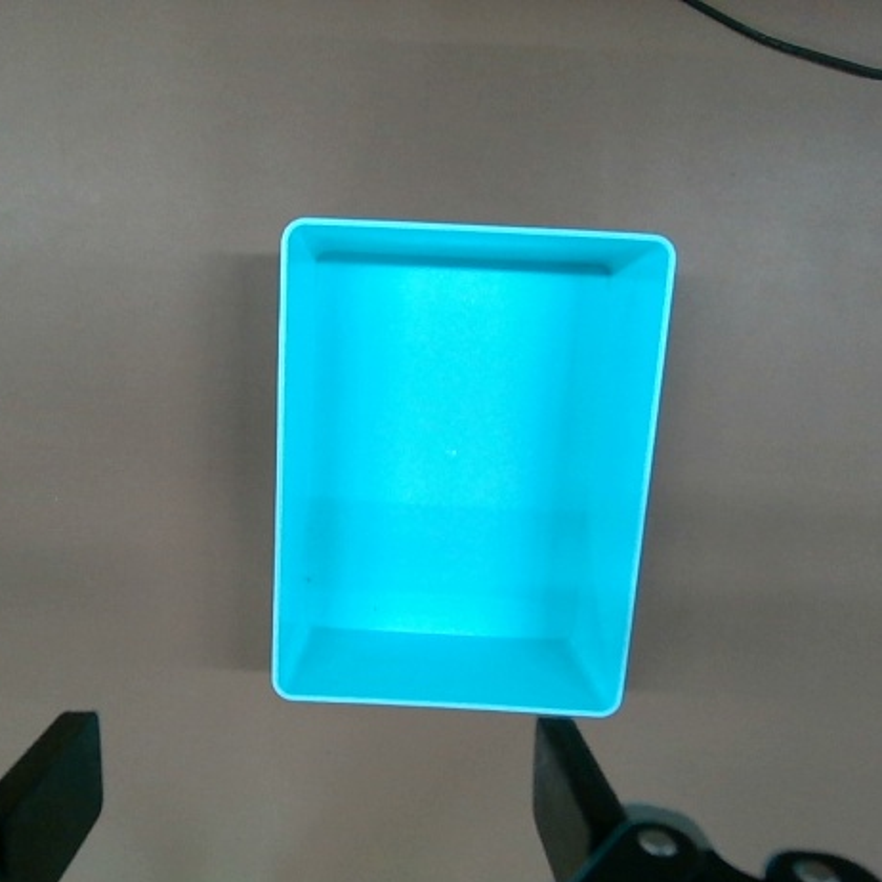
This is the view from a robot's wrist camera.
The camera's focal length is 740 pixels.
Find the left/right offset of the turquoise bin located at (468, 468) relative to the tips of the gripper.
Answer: right: 87 millimetres
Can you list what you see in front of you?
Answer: I can see an open, empty container, a dark cable and parts of my black gripper on a plain surface.
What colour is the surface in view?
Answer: Greyish brown
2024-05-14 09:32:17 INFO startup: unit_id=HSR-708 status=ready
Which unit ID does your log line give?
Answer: The log line gives the unit ID as HSR-708.
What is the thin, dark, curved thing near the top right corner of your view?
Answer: A cable
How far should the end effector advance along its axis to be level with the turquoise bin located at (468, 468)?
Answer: 403 millimetres
